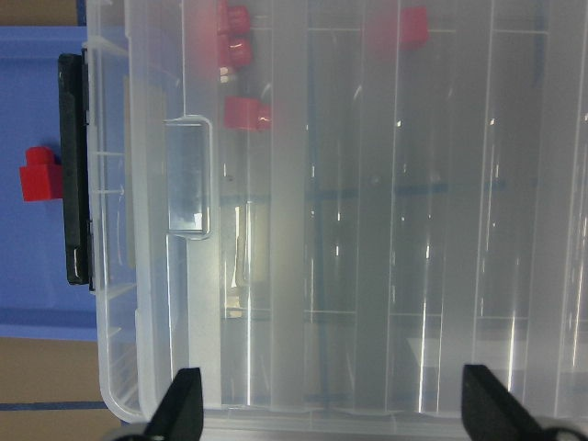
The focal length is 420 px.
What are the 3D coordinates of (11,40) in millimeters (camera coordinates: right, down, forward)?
(-290, -181, 427)

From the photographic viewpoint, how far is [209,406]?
0.31m

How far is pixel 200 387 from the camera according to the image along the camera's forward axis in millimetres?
144

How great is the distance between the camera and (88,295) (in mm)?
479

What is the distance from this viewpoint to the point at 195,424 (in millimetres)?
138

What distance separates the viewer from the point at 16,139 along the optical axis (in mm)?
463

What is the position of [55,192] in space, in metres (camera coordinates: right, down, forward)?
(-0.256, -0.029, 0.448)

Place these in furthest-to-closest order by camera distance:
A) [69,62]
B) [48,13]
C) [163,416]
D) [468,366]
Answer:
[48,13] → [69,62] → [468,366] → [163,416]

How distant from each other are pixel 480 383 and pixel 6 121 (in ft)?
1.71

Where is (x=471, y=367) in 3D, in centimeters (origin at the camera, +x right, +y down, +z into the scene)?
(5.7, 4.8, 14.0)

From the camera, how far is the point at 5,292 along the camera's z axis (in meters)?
0.48

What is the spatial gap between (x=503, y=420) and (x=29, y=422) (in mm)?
577

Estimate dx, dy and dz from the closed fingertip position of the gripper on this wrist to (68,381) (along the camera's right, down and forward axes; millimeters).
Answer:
(-282, 132, 337)

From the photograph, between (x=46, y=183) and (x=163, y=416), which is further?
(x=46, y=183)

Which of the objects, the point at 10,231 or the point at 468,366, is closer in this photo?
the point at 468,366

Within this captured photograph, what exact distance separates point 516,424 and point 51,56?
1.681 ft

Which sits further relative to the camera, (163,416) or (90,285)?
(90,285)

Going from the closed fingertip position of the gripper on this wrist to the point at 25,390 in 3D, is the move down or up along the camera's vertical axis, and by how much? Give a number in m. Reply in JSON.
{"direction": "down", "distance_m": 0.144}

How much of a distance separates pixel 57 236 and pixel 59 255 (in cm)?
2.2

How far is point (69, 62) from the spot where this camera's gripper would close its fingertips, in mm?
277

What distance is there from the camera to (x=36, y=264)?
1.567 ft

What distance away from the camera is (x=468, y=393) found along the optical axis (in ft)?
0.46

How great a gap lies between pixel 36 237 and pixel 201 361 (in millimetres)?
294

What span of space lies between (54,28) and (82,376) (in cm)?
38.2

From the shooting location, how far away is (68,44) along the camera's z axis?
42.6 cm

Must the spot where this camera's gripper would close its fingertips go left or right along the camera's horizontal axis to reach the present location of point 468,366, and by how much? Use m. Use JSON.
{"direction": "right", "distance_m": 0.046}

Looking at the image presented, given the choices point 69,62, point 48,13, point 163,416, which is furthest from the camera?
point 48,13
